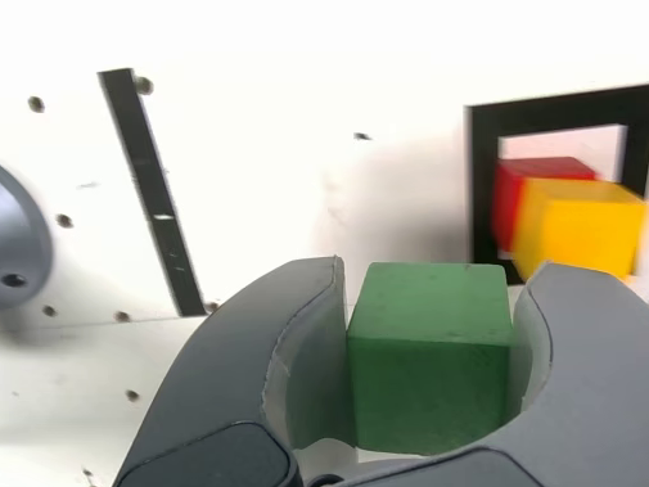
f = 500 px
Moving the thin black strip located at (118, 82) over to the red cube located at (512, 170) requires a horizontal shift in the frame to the right.
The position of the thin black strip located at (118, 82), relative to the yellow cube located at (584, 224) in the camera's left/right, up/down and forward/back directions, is 9 in to the left, 3 in up and 2 in forward.
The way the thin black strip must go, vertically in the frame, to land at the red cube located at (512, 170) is down.
